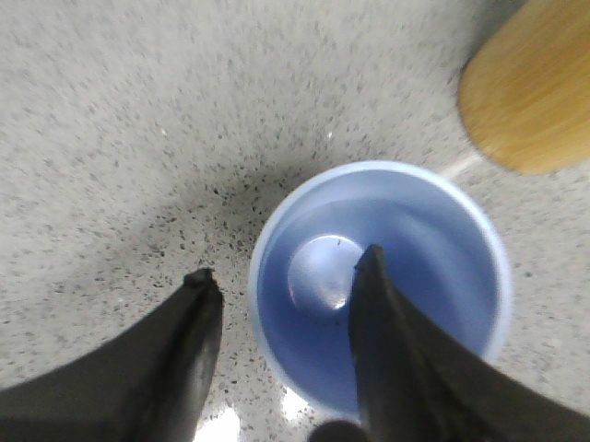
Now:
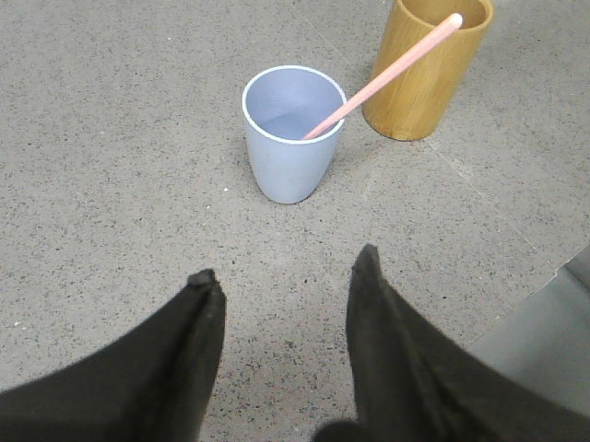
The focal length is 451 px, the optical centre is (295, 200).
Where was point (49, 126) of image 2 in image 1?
out of view
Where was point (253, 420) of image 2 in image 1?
out of view
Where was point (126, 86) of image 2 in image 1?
[7, 78]
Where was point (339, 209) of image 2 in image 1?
hidden
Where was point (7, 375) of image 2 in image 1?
out of view
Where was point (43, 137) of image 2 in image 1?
out of view
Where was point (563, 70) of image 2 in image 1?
out of view
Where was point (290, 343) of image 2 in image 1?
out of view
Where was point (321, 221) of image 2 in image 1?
hidden
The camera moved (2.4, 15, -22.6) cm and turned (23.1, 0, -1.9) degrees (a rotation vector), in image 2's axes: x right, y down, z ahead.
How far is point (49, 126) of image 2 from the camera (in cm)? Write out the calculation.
Match in image 1: out of view, so can't triangulate
Estimated depth ≈ 44.0 cm
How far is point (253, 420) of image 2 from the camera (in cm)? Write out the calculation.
Match in image 1: out of view, so can't triangulate
Estimated depth ≈ 31.8 cm
